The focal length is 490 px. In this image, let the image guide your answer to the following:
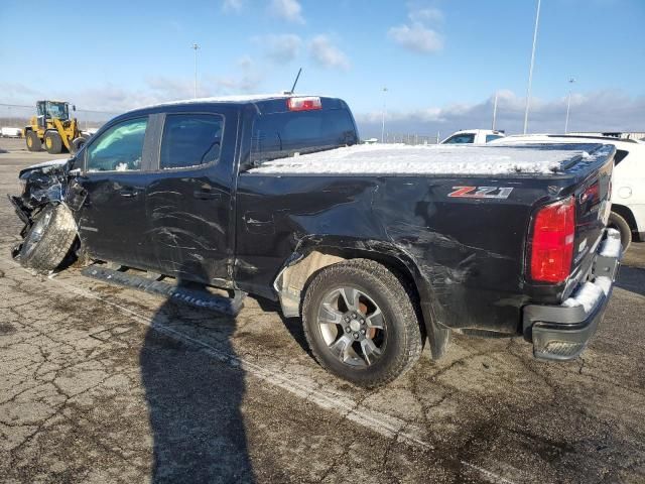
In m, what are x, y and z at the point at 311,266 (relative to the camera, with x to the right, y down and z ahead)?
(-0.08, 0.18, 3.50)

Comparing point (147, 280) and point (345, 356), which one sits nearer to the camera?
point (345, 356)

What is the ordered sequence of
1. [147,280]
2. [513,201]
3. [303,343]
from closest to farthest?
[513,201] < [303,343] < [147,280]

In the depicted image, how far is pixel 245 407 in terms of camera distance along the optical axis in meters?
2.95

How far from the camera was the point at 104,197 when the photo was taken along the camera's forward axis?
465 cm

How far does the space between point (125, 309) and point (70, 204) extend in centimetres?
140

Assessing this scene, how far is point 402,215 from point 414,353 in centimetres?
88

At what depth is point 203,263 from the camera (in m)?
3.94

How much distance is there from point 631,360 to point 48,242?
561cm

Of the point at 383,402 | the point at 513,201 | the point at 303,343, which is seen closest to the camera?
the point at 513,201

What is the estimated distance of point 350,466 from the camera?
245cm

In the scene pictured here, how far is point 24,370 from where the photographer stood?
11.1 ft

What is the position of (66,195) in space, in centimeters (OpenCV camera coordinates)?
(-272, -50, 514)

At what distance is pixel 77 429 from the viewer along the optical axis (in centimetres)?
273

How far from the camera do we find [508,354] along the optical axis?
373cm

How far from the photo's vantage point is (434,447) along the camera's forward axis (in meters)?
2.59

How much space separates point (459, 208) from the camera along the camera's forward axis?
2580 millimetres

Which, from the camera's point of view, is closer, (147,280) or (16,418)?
(16,418)

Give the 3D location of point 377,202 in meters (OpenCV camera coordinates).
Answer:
(0.32, -0.24, 2.87)

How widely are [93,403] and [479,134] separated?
1293 cm

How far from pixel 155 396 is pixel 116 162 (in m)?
2.53

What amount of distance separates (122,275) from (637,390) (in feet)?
14.5
